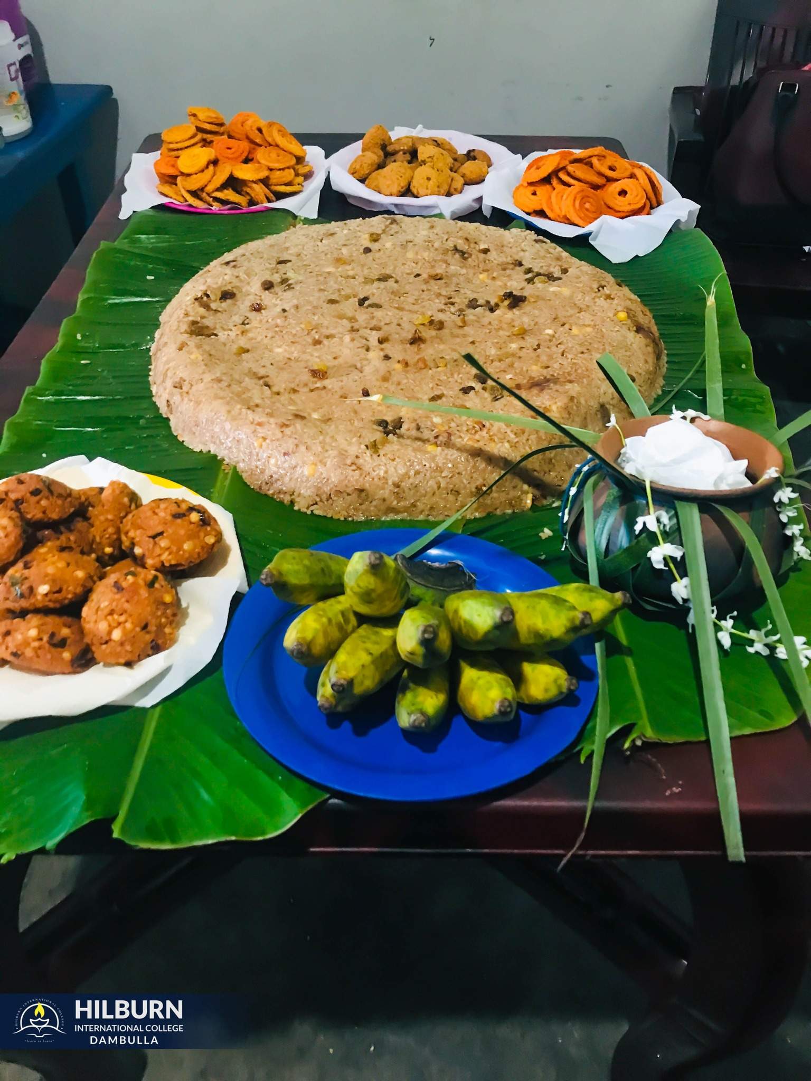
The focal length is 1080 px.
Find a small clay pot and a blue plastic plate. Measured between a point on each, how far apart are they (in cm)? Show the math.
Small clay pot: at (712, 519), depth ~ 74.3 cm
Blue plastic plate: at (373, 724), depth ~ 71.2 cm
Offset in the image plane ~ 27.0 cm
Depth offset = 74.3 - 71.2 = 3.1 cm
Distance = sqrt(offset in the image plane**2 + depth offset**2) = sqrt(27.0**2 + 3.1**2) = 27.2 cm
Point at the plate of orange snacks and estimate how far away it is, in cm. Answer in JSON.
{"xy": [591, 198], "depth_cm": 126.0}
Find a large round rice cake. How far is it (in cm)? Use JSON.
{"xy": [394, 338], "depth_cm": 99.0}
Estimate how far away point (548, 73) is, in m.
1.67
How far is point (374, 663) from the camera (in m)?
0.68
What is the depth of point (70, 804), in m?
0.70
